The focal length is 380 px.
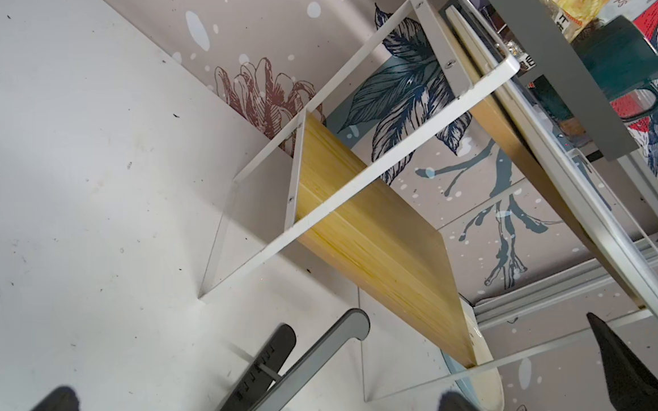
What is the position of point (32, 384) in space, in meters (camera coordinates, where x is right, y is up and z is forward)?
(-0.228, -0.129, 0.262)

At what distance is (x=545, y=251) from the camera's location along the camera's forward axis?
38.47 inches

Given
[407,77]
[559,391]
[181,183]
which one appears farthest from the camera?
[559,391]

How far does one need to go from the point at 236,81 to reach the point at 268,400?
0.514m

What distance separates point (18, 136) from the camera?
338 mm

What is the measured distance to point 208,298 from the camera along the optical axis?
1.364 ft

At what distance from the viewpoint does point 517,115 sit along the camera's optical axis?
278 millimetres

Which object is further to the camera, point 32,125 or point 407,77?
point 407,77

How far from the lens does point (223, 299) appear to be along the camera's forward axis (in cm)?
44.2

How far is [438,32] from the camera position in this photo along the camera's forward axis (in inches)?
12.13

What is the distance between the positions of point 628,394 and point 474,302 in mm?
855

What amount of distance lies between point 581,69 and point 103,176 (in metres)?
0.562

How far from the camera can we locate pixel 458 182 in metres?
0.852

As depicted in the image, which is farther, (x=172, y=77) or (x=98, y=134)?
(x=172, y=77)

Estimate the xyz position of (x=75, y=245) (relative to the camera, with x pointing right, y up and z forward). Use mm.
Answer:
(-246, -36, 334)

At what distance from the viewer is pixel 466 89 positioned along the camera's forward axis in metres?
0.248

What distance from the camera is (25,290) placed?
28.4cm

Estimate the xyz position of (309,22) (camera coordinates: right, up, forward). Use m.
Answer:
(-0.037, 0.282, 0.621)

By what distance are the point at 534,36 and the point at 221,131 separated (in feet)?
1.401

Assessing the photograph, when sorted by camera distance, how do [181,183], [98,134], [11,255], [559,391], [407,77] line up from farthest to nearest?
1. [559,391]
2. [407,77]
3. [181,183]
4. [98,134]
5. [11,255]

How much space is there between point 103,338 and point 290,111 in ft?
1.648

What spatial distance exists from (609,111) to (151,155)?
573 millimetres

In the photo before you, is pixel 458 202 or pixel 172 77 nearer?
pixel 172 77
